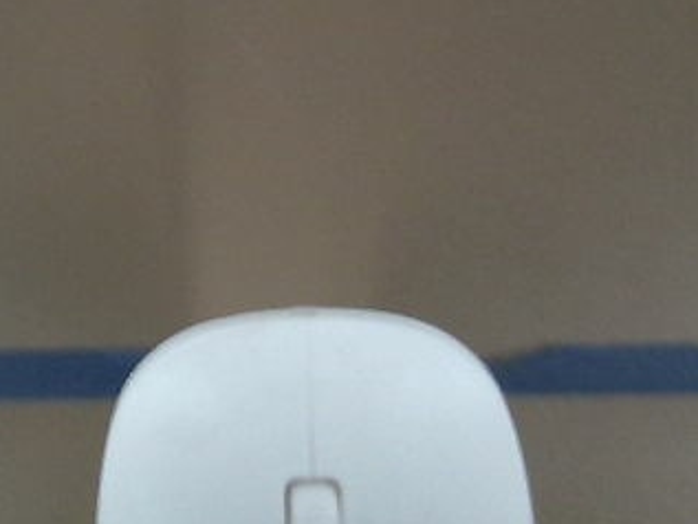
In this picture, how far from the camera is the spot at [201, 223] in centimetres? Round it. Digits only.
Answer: 20
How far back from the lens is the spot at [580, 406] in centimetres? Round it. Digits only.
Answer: 21
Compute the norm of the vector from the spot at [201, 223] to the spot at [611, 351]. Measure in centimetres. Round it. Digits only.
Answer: 8
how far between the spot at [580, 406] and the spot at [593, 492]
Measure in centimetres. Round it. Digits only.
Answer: 2
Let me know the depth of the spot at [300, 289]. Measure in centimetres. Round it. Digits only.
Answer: 20
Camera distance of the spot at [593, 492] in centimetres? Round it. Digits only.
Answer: 21
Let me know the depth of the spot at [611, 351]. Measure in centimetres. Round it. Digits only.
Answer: 21
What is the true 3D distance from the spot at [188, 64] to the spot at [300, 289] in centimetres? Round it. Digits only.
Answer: 5
